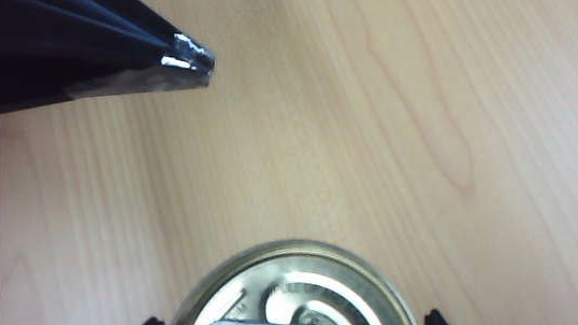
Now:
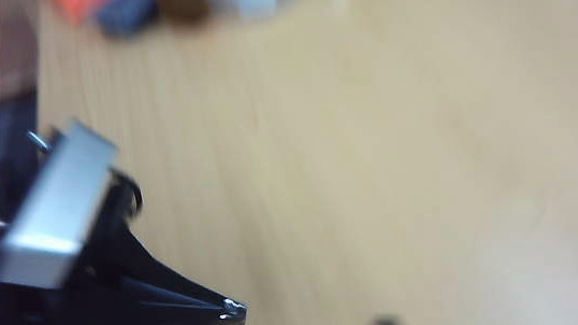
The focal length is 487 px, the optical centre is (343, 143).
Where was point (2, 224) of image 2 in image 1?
moved
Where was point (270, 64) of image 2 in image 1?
out of view
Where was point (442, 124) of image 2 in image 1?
out of view
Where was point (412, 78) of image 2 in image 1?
out of view
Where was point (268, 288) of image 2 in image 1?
out of view
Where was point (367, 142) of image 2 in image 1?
out of view
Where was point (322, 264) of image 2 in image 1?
out of view
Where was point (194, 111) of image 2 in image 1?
out of view
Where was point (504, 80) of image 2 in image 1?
out of view
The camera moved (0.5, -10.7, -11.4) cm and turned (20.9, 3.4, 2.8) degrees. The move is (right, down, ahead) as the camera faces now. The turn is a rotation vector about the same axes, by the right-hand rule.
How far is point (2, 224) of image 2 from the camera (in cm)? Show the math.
Match in image 1: it moved, so can't triangulate
Depth by eye ≈ 18.0 cm
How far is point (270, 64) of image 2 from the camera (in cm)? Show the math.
Match in image 1: out of view, so can't triangulate
Depth by eye ≈ 63.1 cm
